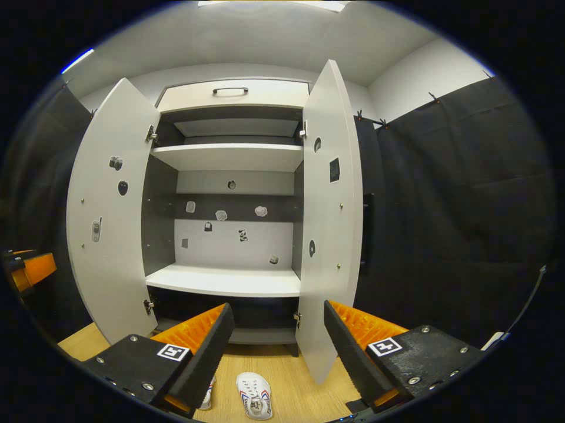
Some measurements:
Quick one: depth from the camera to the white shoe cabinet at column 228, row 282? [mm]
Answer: 507 mm.
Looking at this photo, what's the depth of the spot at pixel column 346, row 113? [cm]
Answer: 25 cm.
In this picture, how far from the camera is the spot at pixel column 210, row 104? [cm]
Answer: 48 cm.
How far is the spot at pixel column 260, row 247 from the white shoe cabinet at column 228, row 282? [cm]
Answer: 26 cm.
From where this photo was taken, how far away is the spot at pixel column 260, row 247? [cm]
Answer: 74 cm.
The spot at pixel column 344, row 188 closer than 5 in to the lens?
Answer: No.
